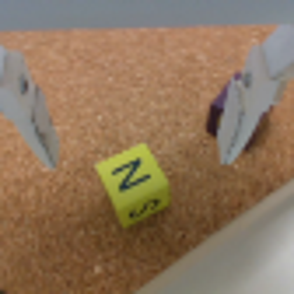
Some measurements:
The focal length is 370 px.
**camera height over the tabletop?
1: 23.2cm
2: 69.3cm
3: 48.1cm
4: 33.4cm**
1: 23.2cm

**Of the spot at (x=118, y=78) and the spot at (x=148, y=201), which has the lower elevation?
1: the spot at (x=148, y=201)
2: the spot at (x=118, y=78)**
2: the spot at (x=118, y=78)

